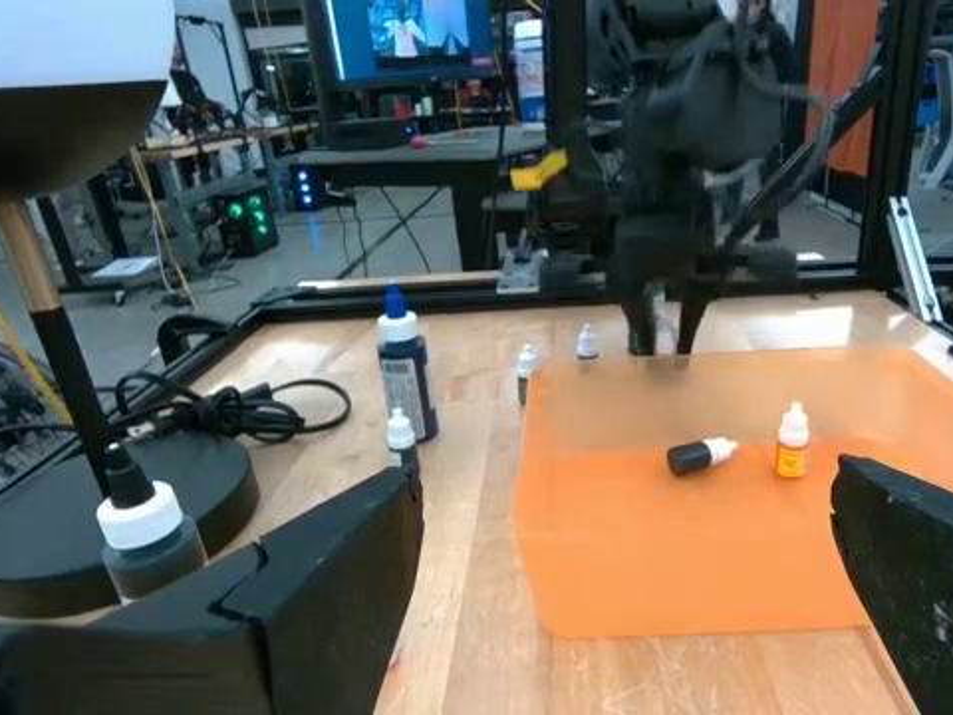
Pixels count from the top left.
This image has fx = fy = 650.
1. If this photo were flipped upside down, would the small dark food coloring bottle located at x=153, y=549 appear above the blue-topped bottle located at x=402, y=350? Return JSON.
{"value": "yes"}
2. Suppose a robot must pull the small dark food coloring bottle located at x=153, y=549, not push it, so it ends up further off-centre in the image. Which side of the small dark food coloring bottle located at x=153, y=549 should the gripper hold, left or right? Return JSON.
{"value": "left"}
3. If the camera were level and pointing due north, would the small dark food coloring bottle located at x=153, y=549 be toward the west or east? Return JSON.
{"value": "west"}
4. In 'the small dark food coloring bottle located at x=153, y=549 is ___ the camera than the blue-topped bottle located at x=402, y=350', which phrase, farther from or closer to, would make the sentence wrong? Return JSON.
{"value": "farther from"}
